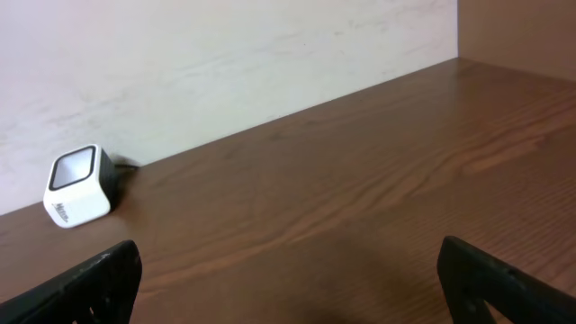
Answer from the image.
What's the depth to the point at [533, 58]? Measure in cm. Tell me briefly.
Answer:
The depth is 47.6 cm.
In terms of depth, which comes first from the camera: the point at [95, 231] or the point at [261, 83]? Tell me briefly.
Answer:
The point at [95, 231].
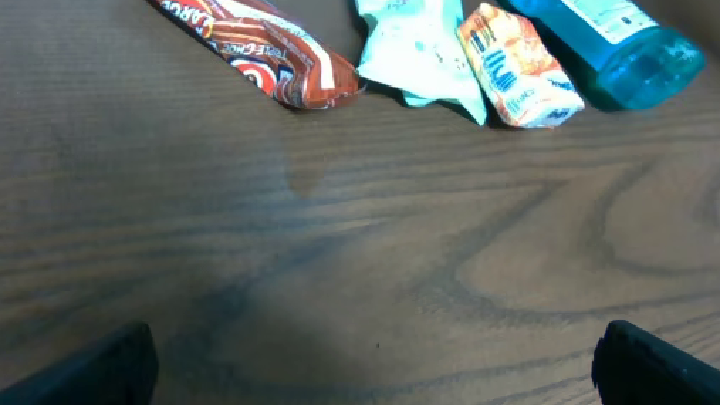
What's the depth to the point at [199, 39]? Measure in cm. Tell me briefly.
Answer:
The depth is 24.0 cm.
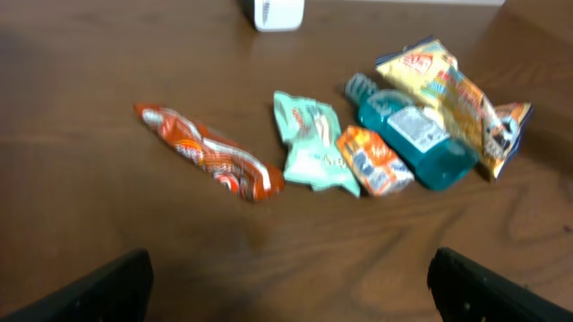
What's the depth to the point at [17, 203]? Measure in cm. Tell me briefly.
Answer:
The depth is 22.5 cm.
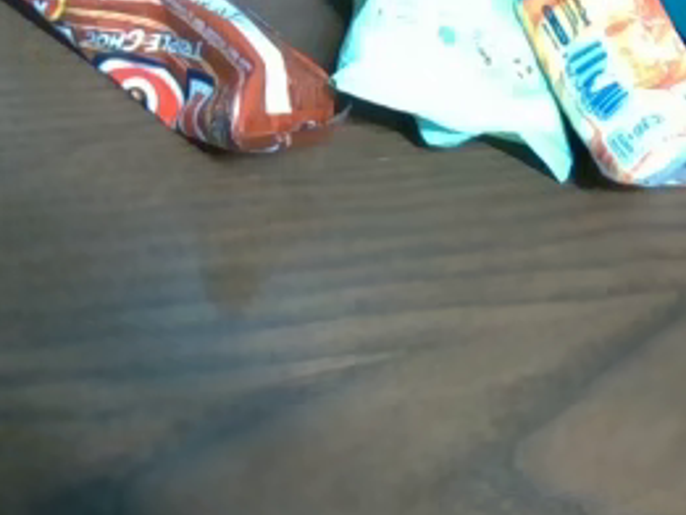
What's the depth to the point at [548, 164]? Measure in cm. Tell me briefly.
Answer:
The depth is 25.9 cm.
